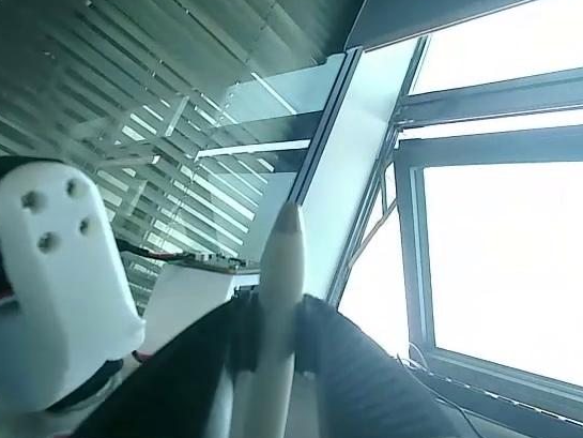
How much distance separates the camera from the spot at column 127, row 416, in cm?
8.5 cm.
How much distance separates the camera from the spot at column 357, row 435, in cm?
8.4 cm.
How much distance separates the camera from the spot at column 340, row 262, in cm?
85.7 cm.
How much distance separates the camera from the spot at column 497, row 340, in cm?
79.0 cm.
How much distance separates the camera from the spot at column 543, row 387, in cm?
73.3 cm.
How much distance separates the camera from the spot at column 370, row 403, in cm?
9.1 cm.
What's the distance between the spot at column 127, row 416 and the spot at column 357, row 435, in cm?
4.0 cm.
Where along the depth axis is the spot at column 548, row 322, counting from the camera, in cm?
73.3 cm.
